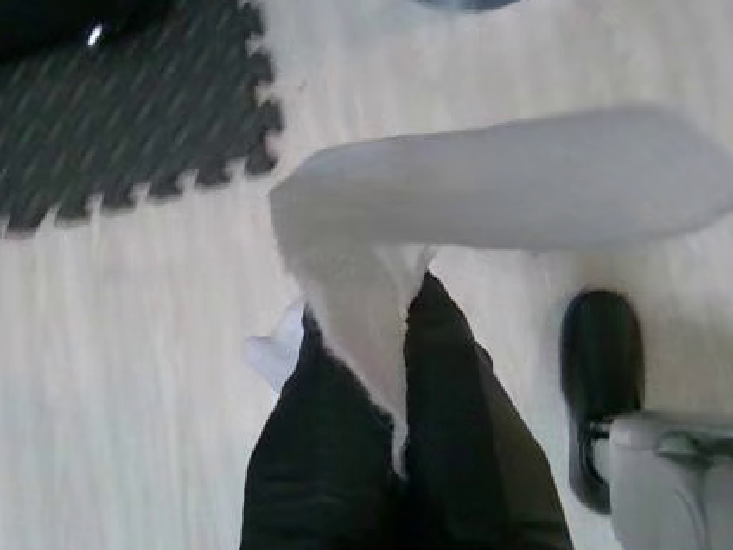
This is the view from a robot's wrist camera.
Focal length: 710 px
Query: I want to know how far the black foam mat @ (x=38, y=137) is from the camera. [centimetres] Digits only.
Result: 72.3
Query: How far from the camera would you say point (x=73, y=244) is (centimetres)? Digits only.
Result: 71.9
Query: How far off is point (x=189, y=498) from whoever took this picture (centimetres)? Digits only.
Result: 69.0
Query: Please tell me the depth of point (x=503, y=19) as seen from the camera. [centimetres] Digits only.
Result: 66.4
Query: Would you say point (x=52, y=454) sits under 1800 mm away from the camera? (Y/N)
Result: Y.
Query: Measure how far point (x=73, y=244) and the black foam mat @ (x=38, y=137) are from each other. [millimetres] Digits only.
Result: 125
